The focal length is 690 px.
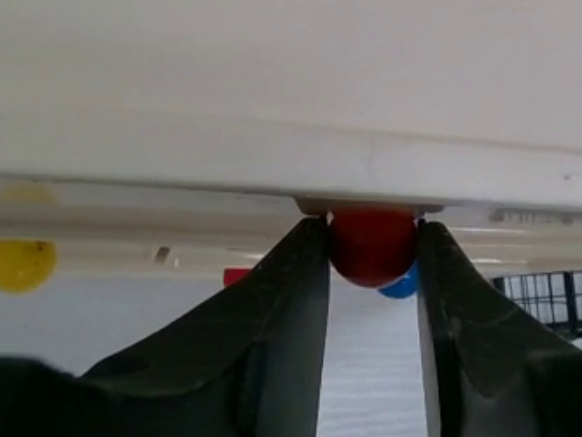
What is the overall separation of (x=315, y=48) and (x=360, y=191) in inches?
0.90

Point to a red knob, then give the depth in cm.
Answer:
[373,243], 13.2 cm

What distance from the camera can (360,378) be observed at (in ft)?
1.121

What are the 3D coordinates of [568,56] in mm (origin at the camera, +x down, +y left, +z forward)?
(-28, -49, 113)

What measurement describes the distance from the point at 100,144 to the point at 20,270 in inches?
4.73

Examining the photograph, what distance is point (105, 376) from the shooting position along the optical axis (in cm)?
7.2

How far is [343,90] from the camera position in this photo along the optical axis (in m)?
0.103

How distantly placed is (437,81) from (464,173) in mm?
16

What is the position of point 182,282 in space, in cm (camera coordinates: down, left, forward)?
(2.9, 4.9, 33.0)

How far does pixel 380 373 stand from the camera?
34.4cm

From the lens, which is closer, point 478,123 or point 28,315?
point 478,123

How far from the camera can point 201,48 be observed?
98 mm

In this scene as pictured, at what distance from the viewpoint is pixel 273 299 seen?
100mm

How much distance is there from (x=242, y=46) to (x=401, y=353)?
273mm

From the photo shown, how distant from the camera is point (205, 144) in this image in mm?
96

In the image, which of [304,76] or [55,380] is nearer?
[55,380]

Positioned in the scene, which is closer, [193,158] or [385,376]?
[193,158]

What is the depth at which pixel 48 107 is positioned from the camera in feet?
0.303
